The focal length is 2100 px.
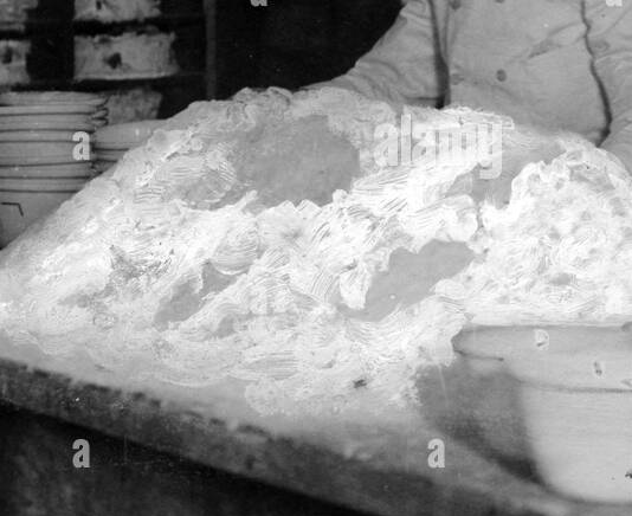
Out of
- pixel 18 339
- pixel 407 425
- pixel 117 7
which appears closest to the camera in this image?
pixel 407 425

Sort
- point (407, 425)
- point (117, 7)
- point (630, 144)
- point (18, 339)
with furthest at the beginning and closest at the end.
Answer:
point (117, 7) > point (630, 144) > point (18, 339) > point (407, 425)

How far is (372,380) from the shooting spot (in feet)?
7.78

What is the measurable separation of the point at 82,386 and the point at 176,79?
5.20 meters

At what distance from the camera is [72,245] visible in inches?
113

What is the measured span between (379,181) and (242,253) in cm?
20

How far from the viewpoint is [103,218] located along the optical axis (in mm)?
2890

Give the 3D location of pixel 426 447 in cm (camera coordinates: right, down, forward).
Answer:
(11, 20, 217)

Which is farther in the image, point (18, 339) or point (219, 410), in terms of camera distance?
point (18, 339)

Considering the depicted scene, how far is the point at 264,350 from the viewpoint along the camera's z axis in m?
2.48

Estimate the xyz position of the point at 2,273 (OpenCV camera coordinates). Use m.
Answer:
(-0.44, 0.02, 2.98)

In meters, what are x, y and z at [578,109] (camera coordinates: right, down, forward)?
(0.50, -0.28, 3.94)

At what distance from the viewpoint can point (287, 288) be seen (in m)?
2.56

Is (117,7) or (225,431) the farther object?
(117,7)

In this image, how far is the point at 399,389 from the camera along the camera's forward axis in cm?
235

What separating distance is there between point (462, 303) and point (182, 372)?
1.14ft

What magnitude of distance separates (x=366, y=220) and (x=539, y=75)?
1.44m

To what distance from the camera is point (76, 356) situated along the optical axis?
2.66 meters

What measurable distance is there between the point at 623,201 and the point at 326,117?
499 mm

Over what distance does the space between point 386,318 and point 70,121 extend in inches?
50.6

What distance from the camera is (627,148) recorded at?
3.49 metres

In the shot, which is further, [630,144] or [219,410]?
[630,144]

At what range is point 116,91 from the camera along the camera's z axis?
7549 millimetres
